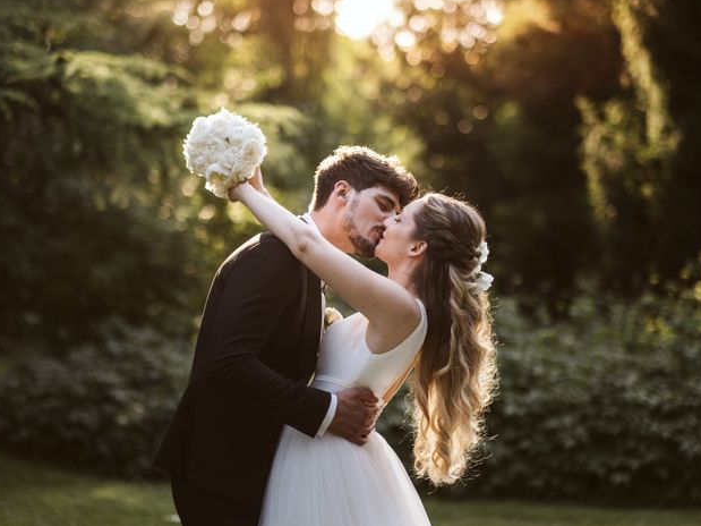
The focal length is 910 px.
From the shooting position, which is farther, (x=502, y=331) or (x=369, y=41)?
(x=369, y=41)

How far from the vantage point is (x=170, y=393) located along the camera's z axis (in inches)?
369

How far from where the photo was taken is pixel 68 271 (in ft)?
40.7

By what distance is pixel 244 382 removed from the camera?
2827 millimetres

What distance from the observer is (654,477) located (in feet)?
24.2

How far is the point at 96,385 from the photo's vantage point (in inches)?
371

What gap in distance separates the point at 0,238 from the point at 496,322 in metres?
5.61

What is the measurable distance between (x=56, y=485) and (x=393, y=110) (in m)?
22.1

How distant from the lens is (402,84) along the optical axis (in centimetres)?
2955

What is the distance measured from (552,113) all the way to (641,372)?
1573 centimetres

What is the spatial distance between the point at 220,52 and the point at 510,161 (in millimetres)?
11969

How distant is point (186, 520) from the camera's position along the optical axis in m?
3.04

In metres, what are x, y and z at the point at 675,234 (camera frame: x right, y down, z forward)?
(4.38, -0.39, 12.21)

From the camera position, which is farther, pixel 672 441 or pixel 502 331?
pixel 502 331

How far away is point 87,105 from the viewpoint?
7.34 m

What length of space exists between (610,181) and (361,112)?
279 inches

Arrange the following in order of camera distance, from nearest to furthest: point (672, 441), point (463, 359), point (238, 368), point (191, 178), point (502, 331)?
point (238, 368)
point (463, 359)
point (672, 441)
point (502, 331)
point (191, 178)

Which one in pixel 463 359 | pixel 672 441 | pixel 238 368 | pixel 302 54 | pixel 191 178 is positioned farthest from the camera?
pixel 302 54

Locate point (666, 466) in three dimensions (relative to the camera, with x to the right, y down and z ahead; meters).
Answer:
(2.53, 1.63, 7.28)

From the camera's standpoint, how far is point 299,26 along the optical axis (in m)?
17.5

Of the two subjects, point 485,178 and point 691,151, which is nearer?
point 691,151

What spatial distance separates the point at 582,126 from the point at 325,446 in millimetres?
17689

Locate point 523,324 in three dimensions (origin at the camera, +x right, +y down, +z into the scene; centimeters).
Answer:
(179, 64, 938)
